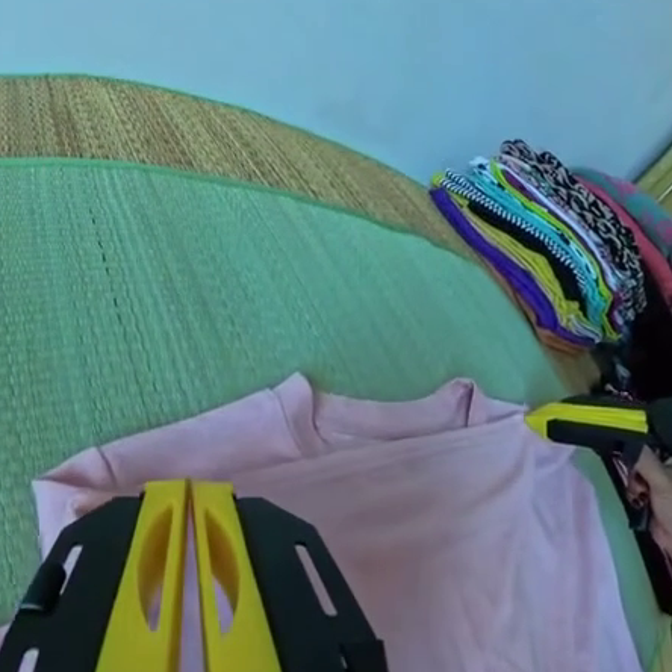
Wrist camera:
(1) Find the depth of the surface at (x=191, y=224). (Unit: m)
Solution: 0.400 metres
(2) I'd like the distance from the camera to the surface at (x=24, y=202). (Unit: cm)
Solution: 30.6 centimetres
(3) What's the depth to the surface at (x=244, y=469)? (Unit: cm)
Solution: 24.5 centimetres
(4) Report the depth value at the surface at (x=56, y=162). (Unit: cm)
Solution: 36.4 centimetres
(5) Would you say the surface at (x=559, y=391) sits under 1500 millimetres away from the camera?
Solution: yep
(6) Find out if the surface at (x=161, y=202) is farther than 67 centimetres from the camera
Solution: nope
